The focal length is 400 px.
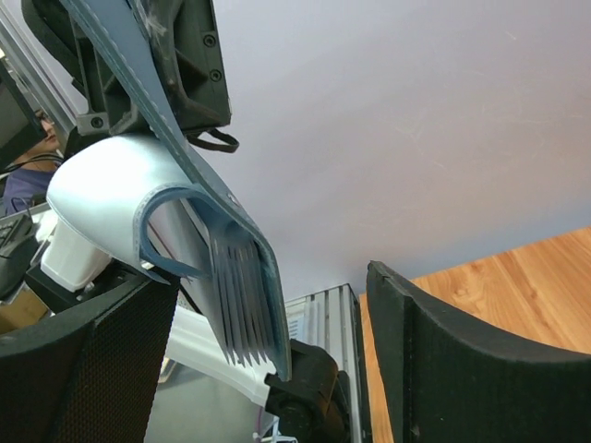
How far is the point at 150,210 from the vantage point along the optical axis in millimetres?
114

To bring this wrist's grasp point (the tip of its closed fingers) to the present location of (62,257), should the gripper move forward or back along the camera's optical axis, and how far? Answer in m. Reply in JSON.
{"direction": "forward", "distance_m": 0.279}

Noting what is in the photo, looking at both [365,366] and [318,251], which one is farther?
[318,251]

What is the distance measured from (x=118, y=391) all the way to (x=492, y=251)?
2.391 ft

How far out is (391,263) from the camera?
0.745 m

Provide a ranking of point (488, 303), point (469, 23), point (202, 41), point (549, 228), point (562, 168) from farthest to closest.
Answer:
point (549, 228) > point (562, 168) > point (488, 303) > point (469, 23) > point (202, 41)

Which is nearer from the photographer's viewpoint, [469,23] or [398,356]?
[398,356]

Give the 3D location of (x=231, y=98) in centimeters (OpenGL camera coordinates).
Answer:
(-10.1, 19.5, -62.4)

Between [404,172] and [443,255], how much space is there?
17.9 cm

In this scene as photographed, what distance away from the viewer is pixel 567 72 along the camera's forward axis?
57.1 centimetres

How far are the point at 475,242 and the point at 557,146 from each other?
198 mm

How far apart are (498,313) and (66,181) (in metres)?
0.591

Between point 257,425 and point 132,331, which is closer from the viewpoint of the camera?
point 132,331

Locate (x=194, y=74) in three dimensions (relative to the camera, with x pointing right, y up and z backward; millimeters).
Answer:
(-50, 73, -196)

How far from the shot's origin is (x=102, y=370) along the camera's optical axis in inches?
3.44

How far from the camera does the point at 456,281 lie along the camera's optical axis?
2.164 feet

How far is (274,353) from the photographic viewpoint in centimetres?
14.6

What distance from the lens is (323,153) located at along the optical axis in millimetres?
657

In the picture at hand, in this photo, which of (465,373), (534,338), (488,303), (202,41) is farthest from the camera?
(488,303)

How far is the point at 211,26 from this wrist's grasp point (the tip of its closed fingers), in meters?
0.142

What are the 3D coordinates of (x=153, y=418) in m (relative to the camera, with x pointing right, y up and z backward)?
(-0.250, -0.348, -0.695)

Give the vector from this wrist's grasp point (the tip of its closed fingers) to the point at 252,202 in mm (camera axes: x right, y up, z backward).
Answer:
(-68, 53, -561)

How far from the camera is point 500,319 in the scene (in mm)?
561

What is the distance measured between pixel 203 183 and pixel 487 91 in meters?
0.594

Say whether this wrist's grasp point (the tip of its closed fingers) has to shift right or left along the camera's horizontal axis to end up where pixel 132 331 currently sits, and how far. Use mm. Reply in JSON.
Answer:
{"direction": "left", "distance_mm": 34}

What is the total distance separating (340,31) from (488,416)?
592mm

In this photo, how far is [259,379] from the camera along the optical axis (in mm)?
438
